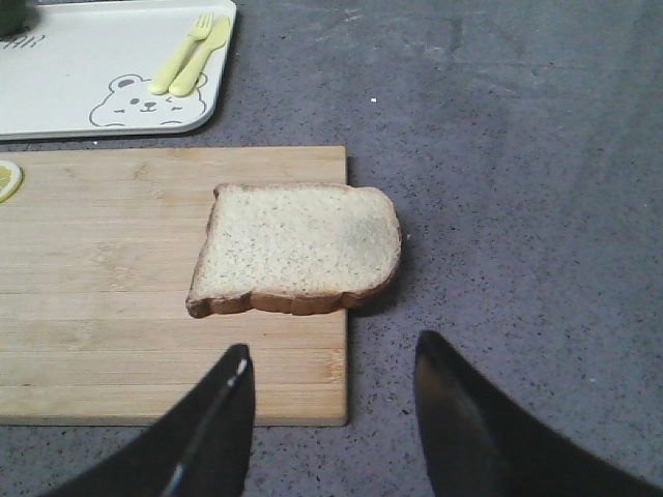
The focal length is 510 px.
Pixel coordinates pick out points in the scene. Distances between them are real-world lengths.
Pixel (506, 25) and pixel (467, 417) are 621 mm apart.
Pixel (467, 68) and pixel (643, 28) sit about 223 mm from each other.
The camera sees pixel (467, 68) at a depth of 546 mm.
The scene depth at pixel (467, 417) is 79 mm.
